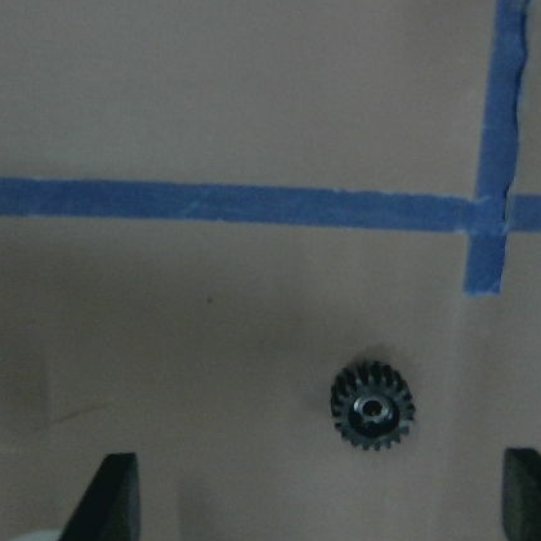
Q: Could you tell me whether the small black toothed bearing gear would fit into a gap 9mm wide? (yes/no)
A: no
